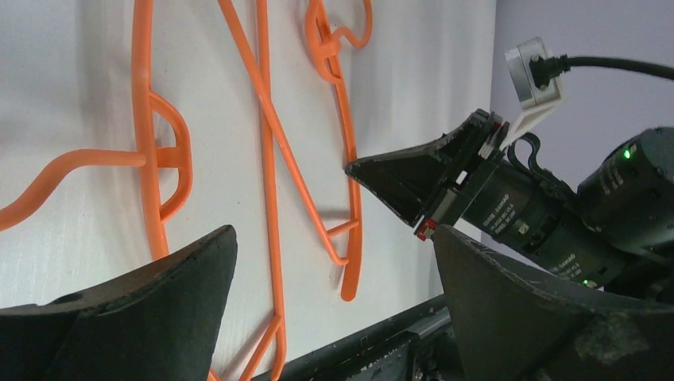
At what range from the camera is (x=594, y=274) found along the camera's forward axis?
228mm

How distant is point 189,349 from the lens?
0.101m

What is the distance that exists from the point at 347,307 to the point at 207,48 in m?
0.252

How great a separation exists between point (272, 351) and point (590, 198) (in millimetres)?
237

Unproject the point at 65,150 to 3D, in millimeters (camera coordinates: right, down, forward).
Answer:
(-118, -18, 146)

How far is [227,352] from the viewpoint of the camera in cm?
22.0

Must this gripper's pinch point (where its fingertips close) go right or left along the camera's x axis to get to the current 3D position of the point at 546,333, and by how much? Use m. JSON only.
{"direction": "right", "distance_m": 0.044}

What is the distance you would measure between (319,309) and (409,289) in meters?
0.189

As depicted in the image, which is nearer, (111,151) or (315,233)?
(111,151)

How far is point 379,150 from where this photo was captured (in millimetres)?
366

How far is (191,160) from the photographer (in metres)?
0.194

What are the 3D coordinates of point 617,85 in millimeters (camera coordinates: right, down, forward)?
(549, -210, 666)

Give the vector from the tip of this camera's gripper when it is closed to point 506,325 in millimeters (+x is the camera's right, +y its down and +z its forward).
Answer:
(44, 16, -64)

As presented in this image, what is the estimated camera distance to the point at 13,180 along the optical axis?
13.4 cm

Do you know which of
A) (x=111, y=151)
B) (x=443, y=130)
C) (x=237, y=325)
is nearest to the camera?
(x=111, y=151)

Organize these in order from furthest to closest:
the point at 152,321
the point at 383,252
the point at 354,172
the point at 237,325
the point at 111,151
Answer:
1. the point at 383,252
2. the point at 354,172
3. the point at 237,325
4. the point at 111,151
5. the point at 152,321

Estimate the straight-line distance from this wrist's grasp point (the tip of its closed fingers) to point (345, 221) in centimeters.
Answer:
17.1

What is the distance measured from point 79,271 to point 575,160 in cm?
81.8

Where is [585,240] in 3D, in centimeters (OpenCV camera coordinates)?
(16.5, 3.2, 22.6)

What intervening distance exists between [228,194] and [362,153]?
0.160m

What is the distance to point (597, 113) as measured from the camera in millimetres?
681

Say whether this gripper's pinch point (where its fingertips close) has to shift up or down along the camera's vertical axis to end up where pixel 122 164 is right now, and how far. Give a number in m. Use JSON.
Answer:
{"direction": "up", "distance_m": 0.030}

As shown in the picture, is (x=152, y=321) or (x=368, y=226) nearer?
(x=152, y=321)

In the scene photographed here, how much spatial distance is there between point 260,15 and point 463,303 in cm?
21.3

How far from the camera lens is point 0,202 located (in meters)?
0.131

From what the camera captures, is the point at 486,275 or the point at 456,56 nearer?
the point at 486,275

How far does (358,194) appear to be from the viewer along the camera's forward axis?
1.076ft
